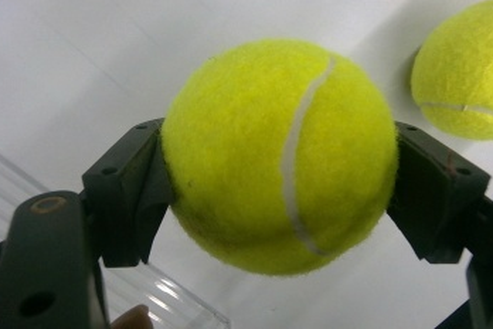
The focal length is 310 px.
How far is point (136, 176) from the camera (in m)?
0.081
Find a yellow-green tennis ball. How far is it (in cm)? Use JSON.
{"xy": [486, 68], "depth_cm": 12.5}
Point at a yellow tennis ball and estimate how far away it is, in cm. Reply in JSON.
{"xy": [279, 146], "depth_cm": 7.6}
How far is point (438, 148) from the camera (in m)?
0.089
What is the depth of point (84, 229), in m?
0.065
